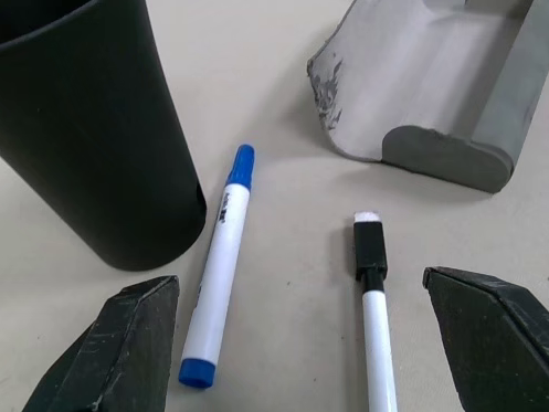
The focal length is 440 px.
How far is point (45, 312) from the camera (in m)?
0.186
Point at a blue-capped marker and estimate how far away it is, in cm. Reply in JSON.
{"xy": [203, 344], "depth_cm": 14.7}
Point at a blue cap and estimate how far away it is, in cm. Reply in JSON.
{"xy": [240, 176], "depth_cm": 19.7}
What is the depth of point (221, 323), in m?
0.156
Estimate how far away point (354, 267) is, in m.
0.177
